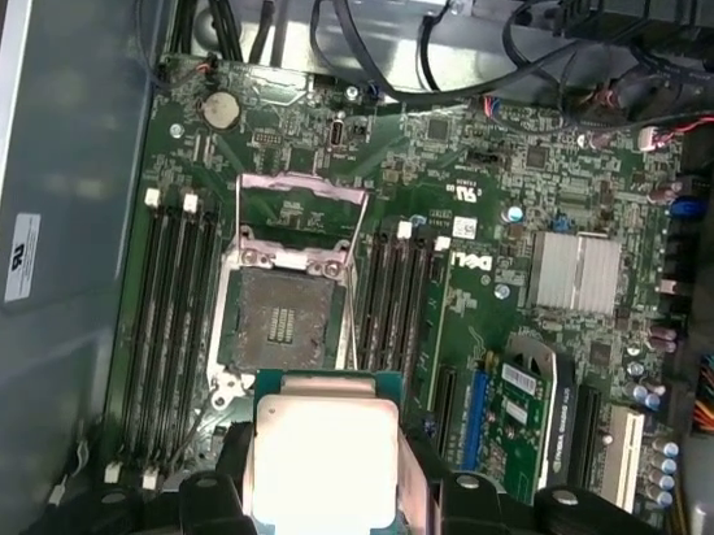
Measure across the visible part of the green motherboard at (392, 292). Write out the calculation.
Real size: about 29.7 cm
Edges: (127, 258), (646, 325)
Size in pixels = sqrt((646 - 127)^2 + (325 - 258)^2) = 523 px
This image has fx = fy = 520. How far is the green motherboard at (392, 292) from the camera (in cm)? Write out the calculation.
Distance from the camera = focal length * real size / size in pixels = 520 * 29.7 / 523 = 29.5 cm
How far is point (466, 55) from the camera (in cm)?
30.8
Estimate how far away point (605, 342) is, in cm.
29.2
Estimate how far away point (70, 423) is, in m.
0.253
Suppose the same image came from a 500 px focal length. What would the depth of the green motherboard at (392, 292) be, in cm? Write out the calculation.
Distance from the camera = focal length * real size / size in pixels = 500 * 29.7 / 523 = 28.4 cm
